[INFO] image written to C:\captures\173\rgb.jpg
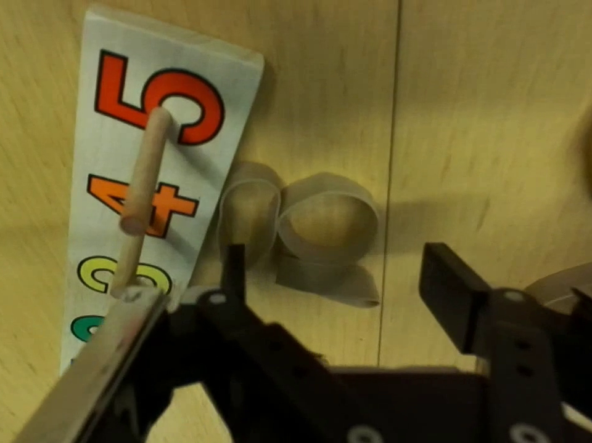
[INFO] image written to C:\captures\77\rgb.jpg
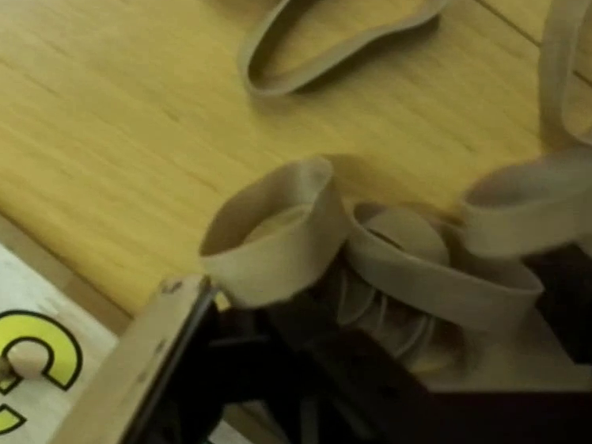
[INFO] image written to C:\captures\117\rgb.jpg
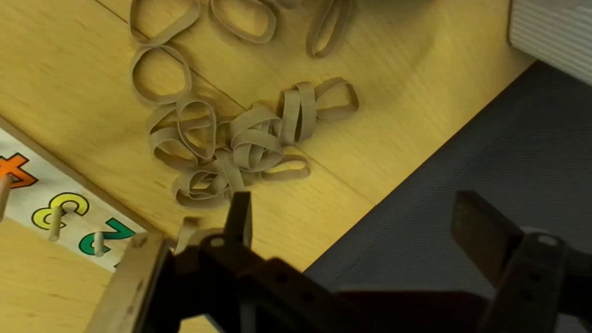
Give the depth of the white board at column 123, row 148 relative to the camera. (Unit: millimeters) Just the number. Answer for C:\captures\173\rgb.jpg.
151
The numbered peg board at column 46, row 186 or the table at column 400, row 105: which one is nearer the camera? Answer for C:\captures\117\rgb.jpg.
numbered peg board
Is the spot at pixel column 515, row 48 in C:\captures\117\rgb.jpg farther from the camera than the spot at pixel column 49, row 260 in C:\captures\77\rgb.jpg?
Yes.
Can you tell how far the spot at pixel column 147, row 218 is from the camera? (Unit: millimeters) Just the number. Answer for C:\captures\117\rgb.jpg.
323
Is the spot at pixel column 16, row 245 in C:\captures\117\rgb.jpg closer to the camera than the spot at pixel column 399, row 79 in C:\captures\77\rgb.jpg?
No.
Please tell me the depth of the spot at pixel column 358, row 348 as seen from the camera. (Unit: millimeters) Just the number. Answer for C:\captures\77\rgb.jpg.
96
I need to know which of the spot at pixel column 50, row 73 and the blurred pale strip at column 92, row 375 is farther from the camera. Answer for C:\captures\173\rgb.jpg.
spot at pixel column 50, row 73
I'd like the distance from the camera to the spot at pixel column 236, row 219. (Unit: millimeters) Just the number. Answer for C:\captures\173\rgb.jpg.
189
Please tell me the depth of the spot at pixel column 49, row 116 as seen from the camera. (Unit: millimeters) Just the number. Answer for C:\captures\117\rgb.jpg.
241
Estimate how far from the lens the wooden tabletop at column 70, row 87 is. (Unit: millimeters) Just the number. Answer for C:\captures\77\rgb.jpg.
143
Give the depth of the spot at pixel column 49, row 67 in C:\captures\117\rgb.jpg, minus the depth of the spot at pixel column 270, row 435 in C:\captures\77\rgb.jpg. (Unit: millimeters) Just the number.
45
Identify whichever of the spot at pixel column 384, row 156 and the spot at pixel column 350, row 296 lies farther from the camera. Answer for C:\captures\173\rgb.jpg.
spot at pixel column 350, row 296
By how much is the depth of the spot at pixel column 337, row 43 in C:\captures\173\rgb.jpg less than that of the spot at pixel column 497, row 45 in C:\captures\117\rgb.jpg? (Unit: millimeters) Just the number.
221
